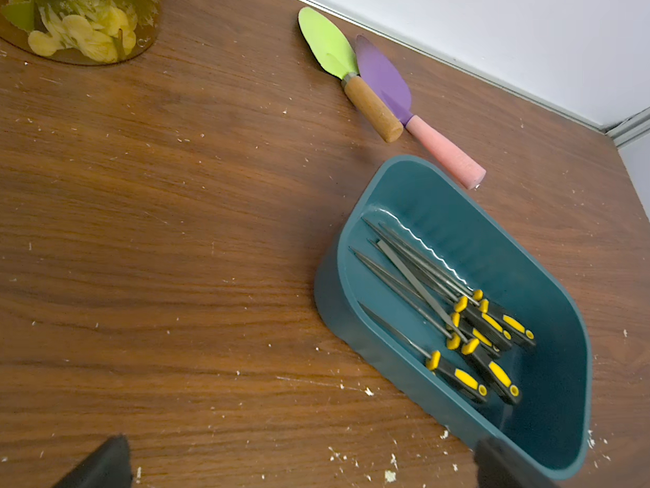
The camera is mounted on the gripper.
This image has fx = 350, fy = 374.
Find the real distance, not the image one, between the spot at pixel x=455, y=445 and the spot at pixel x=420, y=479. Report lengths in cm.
It's about 4.7 centimetres.
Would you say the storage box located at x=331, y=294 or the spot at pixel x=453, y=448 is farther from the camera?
The more distant is the spot at pixel x=453, y=448.
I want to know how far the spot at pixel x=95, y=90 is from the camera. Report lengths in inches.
10.5 inches.
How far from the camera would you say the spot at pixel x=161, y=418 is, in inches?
I'd estimate 8.3 inches.
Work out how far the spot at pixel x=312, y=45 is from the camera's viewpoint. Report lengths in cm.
Approximately 39.7 centimetres.
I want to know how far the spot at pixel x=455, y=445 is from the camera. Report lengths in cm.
Somewhere near 31.1 centimetres.
